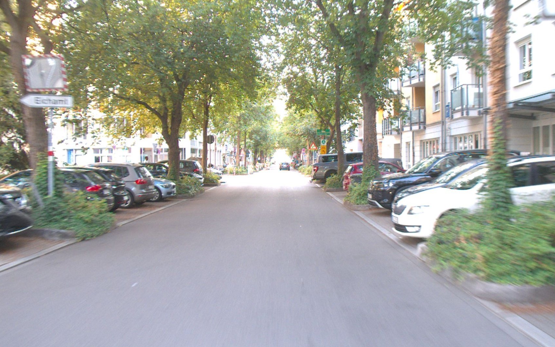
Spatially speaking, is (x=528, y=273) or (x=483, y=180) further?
(x=483, y=180)

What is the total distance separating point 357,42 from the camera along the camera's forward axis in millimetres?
17060

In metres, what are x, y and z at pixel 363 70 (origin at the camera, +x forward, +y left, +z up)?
(17.86, -2.94, 3.38)

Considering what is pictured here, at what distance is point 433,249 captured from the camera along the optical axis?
26.4ft

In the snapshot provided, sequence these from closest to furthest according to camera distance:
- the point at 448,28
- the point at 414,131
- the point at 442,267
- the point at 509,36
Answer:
the point at 509,36, the point at 442,267, the point at 448,28, the point at 414,131

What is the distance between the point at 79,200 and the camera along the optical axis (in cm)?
1230

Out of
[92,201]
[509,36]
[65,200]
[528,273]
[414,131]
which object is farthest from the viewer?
[414,131]

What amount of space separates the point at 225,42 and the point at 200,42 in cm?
98

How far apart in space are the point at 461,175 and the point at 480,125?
548 inches

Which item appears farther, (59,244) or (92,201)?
(92,201)

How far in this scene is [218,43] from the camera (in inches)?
784

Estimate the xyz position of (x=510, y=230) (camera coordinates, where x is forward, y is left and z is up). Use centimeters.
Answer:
(623, -280, -65)

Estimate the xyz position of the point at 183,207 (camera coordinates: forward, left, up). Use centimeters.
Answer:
(1892, 337, -117)

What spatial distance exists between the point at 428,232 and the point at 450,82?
66.0ft

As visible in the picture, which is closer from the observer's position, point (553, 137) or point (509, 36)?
point (509, 36)

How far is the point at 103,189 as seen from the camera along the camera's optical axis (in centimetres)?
1466

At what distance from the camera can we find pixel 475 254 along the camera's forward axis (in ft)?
21.1

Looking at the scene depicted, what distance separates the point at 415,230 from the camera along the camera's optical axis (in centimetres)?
983

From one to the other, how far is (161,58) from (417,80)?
19.0 m

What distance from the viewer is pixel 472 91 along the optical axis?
22913 millimetres

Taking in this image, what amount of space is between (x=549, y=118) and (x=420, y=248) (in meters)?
13.9

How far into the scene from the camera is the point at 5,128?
25.6 metres

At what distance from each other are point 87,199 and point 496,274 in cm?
1115
